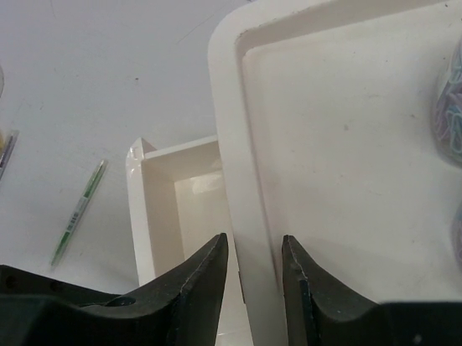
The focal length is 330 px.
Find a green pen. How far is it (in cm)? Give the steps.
Location: (78, 214)
Edges: (51, 267), (104, 160)
Size in pixels = √((104 − 51)² + (267 − 160)²) = 119 px
Real size ≈ 15.0 cm
Depth = focal length × real size ÷ size in pixels = 330 × 15.0 ÷ 119 = 41.6 cm
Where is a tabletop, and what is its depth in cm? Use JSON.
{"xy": [83, 83], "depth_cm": 45.2}
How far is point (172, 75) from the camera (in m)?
0.442
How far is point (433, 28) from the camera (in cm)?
16.4
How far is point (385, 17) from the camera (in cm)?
16.7
